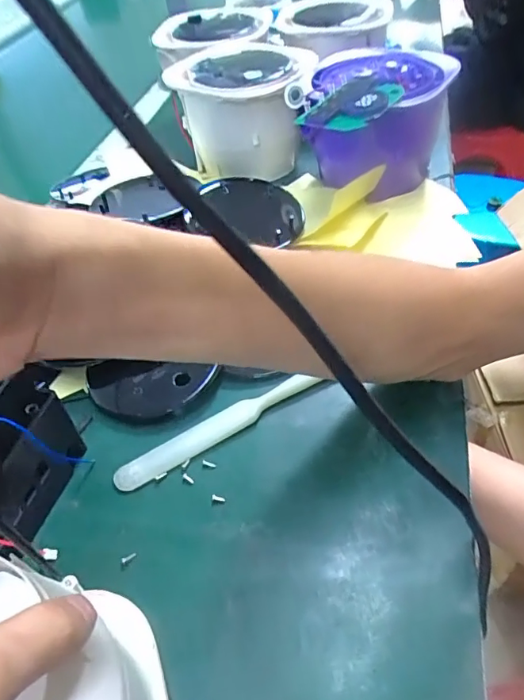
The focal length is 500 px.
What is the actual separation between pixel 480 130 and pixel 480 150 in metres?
0.056

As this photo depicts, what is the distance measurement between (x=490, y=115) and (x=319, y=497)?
126.2cm

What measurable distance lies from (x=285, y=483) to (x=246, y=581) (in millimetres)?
63

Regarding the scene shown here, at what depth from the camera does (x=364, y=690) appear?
0.217 metres

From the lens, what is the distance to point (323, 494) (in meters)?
0.292

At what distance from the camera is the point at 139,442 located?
0.333 m

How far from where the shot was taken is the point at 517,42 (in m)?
1.112

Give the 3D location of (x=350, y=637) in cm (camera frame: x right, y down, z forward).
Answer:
(4.4, 14.2, 23.2)

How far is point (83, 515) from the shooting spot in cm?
29.6

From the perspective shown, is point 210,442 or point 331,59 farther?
point 331,59

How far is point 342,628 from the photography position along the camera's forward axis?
0.236 meters

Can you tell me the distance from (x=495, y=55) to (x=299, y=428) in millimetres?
1157

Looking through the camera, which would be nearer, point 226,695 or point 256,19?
point 226,695

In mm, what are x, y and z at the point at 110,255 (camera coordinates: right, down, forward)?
(-46, -29, 159)

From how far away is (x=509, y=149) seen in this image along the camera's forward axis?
4.334ft

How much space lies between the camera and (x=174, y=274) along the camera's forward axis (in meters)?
0.179

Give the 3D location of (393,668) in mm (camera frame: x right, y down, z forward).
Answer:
(62, 151, 220)

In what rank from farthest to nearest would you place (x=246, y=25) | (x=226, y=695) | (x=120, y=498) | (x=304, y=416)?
1. (x=246, y=25)
2. (x=304, y=416)
3. (x=120, y=498)
4. (x=226, y=695)

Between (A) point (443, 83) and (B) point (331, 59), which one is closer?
(A) point (443, 83)

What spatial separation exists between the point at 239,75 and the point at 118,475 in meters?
0.403

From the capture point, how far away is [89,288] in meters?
0.156

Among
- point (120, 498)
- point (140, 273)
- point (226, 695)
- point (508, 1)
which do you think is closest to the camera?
point (140, 273)

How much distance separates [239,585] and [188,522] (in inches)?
1.95
